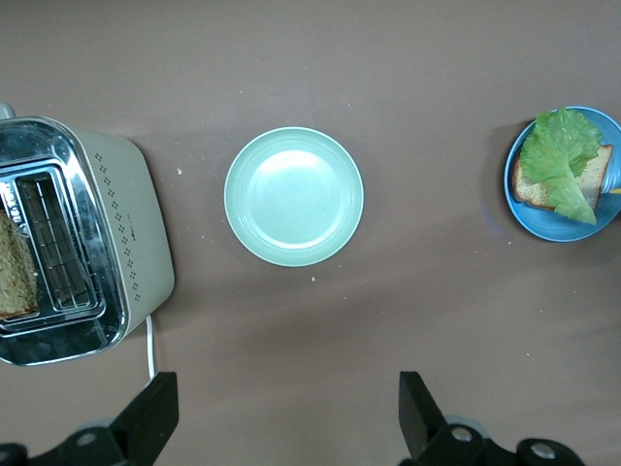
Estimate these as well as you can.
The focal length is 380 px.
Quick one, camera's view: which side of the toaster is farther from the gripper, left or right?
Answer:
Left
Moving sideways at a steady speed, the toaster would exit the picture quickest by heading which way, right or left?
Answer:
Left
